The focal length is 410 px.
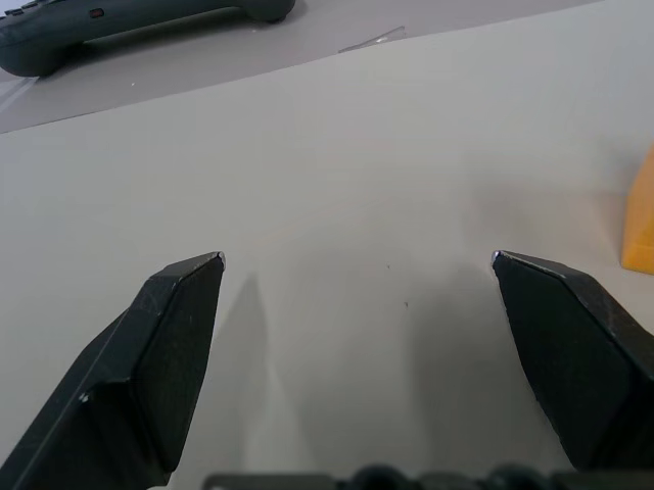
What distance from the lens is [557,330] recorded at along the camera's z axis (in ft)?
0.24

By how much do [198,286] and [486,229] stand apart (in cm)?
8.4

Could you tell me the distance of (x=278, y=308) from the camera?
0.12m

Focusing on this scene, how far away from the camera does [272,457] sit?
0.295ft

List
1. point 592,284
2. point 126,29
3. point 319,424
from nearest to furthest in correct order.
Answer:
point 592,284
point 319,424
point 126,29

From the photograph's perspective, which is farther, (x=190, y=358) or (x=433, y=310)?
(x=433, y=310)

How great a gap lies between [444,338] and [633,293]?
4.9cm

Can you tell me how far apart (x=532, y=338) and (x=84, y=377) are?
3.16 inches

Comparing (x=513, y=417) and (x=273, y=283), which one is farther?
(x=273, y=283)

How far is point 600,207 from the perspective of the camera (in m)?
0.12

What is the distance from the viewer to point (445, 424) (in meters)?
0.09

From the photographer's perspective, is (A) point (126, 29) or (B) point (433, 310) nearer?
(B) point (433, 310)

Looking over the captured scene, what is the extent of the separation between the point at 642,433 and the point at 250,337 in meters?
0.09

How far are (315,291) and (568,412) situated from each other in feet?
0.23

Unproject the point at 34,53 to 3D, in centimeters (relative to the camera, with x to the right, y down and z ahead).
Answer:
(-20.0, -13.3, 27.4)

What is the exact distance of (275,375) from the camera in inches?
4.07

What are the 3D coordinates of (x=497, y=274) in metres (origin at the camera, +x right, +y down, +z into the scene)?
(0.046, 0.007, 0.107)

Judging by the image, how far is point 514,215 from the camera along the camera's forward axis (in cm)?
12.3

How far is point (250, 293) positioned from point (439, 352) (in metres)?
0.06

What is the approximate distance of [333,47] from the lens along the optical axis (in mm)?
248

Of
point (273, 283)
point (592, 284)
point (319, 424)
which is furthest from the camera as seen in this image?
point (273, 283)

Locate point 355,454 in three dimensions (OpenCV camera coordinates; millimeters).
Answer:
(6, 45, 87)

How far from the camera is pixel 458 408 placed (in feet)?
0.29
